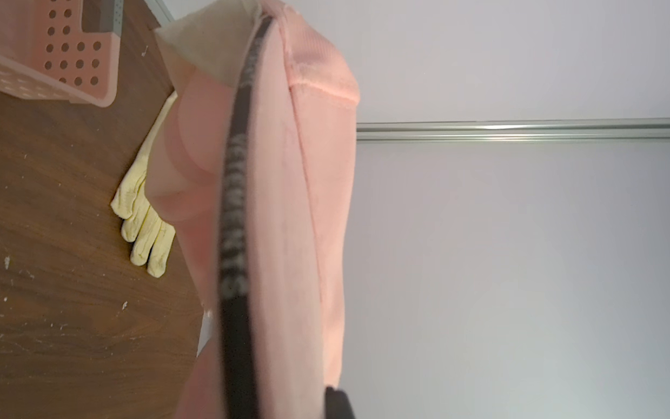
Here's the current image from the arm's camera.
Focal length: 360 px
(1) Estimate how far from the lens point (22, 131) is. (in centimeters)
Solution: approx. 30.3 cm
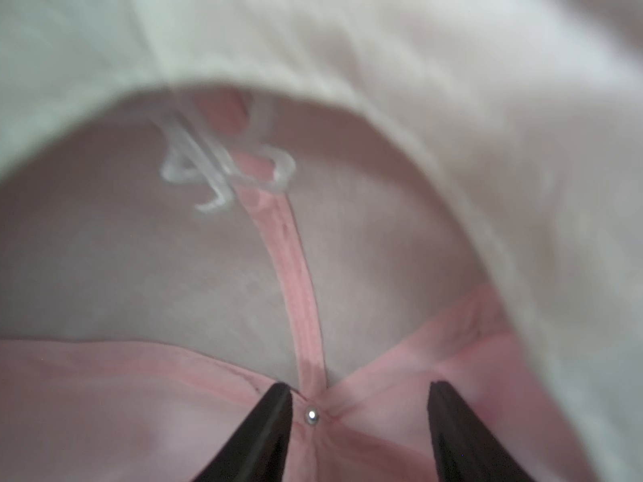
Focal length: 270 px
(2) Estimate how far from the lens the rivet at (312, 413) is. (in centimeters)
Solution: approx. 11.6 cm
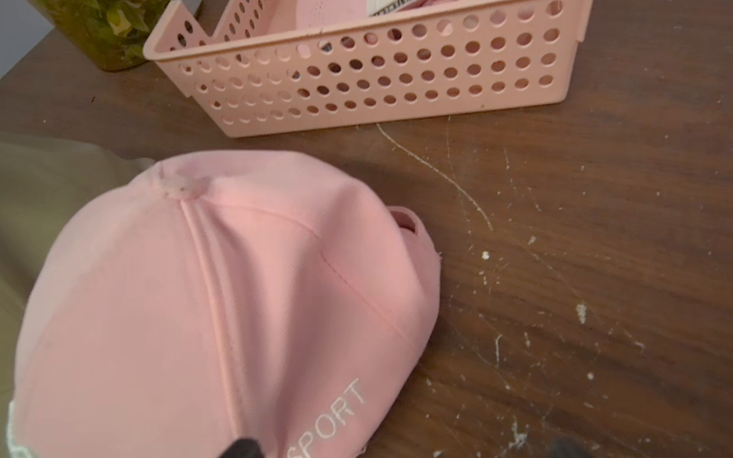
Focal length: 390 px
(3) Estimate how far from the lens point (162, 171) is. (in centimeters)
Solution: approx. 17.2 cm
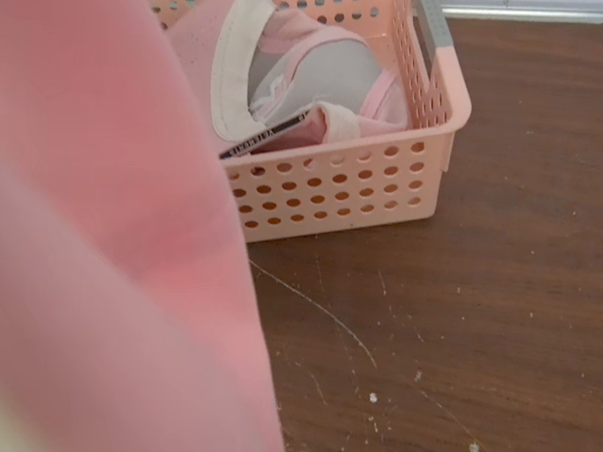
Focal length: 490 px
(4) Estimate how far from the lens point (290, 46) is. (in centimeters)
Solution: approx. 41.5 cm
